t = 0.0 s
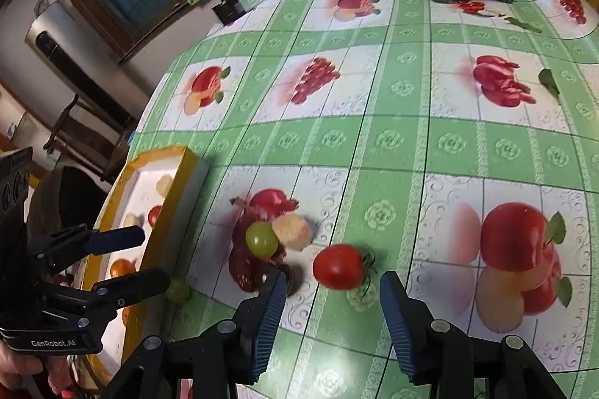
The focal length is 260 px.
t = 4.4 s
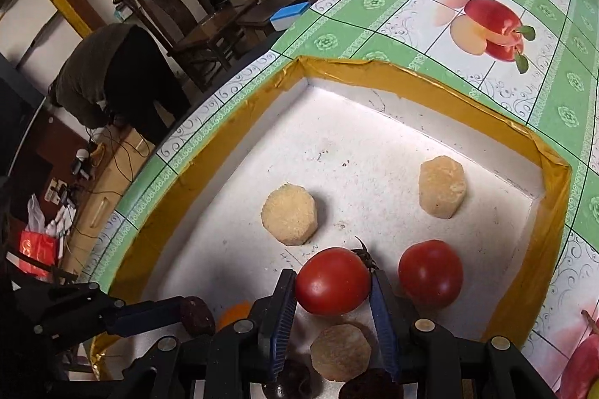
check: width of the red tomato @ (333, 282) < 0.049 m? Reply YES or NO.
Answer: YES
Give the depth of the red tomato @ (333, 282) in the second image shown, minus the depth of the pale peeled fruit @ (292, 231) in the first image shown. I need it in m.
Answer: -0.081
